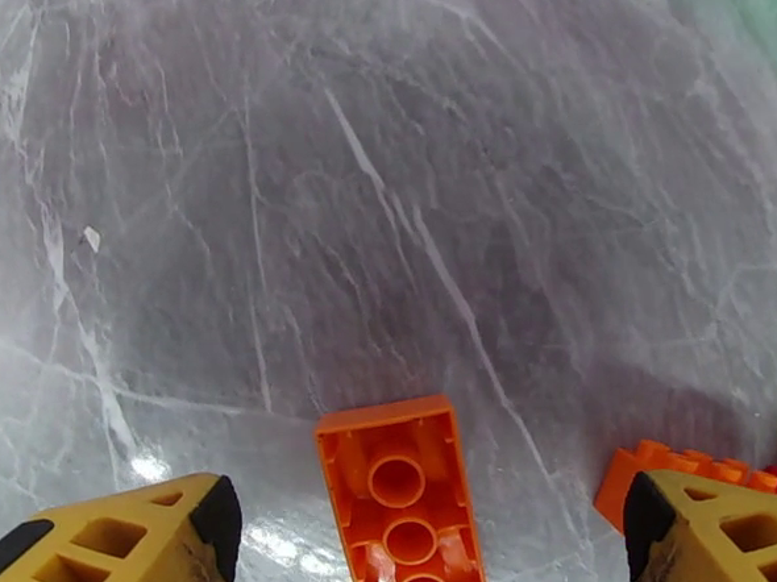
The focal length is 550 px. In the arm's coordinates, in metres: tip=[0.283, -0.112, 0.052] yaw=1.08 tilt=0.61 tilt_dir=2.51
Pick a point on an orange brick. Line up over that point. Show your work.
Orange brick: pixel (394, 473)
Spot straight below the gripper: (432, 460)
Error right in the picture ≈ -0.009 m
Error up in the picture ≈ -0.002 m
Picture right, in the arm's axes = (cos(yaw), sin(yaw)) = (cos(1.08), sin(1.08)) = (0.471, 0.882)
Picture up, in the arm's axes = (-sin(yaw), cos(yaw)) = (-0.882, 0.471)
Move = error right * picture right + error up * picture up = -0.009 * (0.471, 0.882) + (-0.002) * (-0.882, 0.471) = (-0.002, -0.009) m
Goal = tip + move = (0.283, -0.112) + (-0.002, -0.009) = (0.281, -0.121) m
Distance to move = sqrt((-0.002)^2 + (-0.009)^2) = 0.009 m
Already lined up (within 0.02 m)? 0.009 < 0.02, so yes
